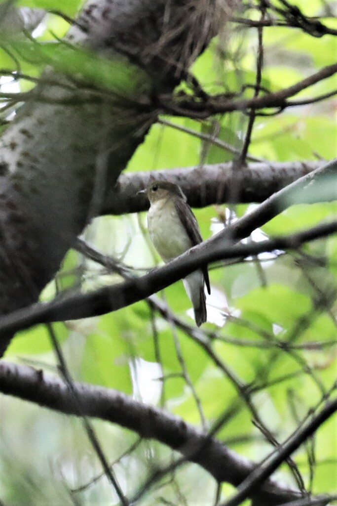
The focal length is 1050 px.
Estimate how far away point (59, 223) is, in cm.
58.5
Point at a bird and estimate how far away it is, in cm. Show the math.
Location: (176, 236)
Endpoints: (155, 180), (206, 319)
Span in pixels = √((206 - 155)² + (319 - 180)²) = 148 px
Real span ≈ 12.3 cm
Depth = focal length × real span / span in pixels = 1050 × 12.3 / 148 = 87.3 cm
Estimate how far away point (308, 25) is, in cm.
59.4
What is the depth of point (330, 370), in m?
0.707
